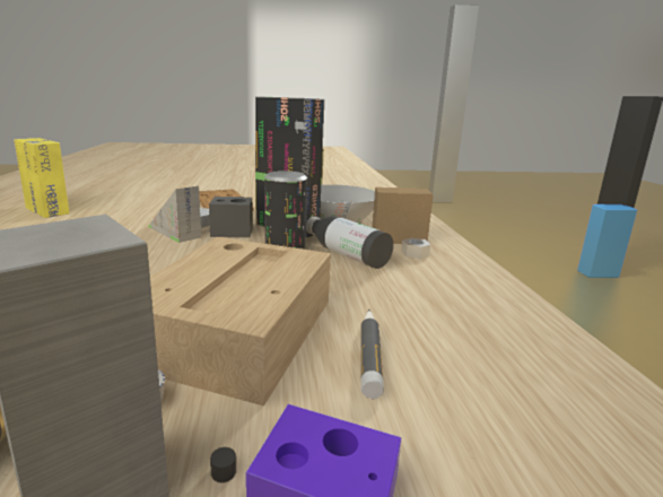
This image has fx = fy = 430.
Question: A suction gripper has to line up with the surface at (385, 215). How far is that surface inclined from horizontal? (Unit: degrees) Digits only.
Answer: 90

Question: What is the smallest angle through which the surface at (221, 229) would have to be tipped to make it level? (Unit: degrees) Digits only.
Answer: 90

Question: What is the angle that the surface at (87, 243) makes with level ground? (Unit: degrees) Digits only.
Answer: 0

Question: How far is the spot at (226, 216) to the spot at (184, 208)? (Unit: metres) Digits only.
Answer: 0.071

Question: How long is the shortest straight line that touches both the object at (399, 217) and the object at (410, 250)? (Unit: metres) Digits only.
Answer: 0.023

